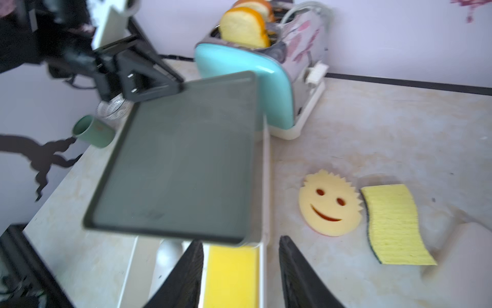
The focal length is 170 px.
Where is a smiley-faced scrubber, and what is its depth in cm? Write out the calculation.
Pixel: (330, 204)
Edges: (302, 216), (356, 190)
Size in pixels = √((356 − 302)² + (216 − 190)²) = 60 px
Real size ≈ 10.3 cm
Depth = focal length × real size ÷ size in pixels = 170 × 10.3 ÷ 60 = 29.2 cm
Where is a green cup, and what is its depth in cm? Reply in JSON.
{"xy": [93, 131], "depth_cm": 54.1}
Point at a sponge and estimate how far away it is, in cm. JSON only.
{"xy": [231, 275], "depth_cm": 23.3}
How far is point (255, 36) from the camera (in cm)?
30.7
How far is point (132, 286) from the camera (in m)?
0.251
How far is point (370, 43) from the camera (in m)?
0.407
